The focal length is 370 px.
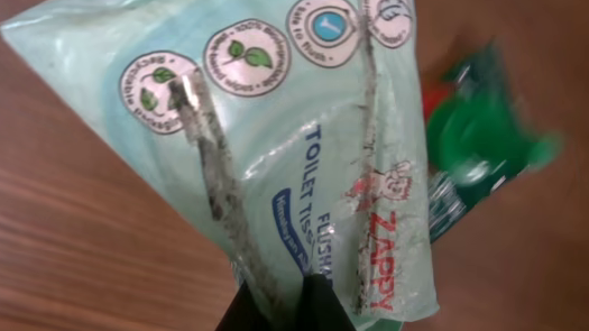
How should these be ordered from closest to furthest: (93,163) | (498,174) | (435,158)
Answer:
(93,163) < (435,158) < (498,174)

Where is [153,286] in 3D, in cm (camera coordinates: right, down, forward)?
(-11.2, 9.6, 28.6)

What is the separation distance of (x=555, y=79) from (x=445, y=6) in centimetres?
17.5

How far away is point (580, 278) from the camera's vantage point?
49.6cm

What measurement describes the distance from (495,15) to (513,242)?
25.8 centimetres

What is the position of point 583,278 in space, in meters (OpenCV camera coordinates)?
(0.394, 0.154, 0.498)

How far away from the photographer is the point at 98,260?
0.27 meters

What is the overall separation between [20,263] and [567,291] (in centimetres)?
61.4

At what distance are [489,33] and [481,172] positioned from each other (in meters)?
0.14

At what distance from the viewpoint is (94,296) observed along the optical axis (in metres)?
0.27

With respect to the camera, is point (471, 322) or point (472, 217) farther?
point (471, 322)

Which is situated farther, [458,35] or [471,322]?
[471,322]

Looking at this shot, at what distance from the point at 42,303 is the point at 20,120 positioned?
13.2 cm

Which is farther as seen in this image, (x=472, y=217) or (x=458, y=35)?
(x=472, y=217)

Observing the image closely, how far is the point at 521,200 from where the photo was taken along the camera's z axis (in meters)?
0.42

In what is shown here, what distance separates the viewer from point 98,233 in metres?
0.26

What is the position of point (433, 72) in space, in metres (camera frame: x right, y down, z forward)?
(0.132, -0.088, 0.347)

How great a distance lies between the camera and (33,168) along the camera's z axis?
242 millimetres

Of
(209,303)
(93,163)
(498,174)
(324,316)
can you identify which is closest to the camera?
(324,316)

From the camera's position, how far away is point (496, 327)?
44.9 centimetres

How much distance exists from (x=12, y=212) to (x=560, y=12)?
540 millimetres

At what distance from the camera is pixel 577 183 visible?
45.6 cm

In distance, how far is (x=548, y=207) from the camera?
1.456ft
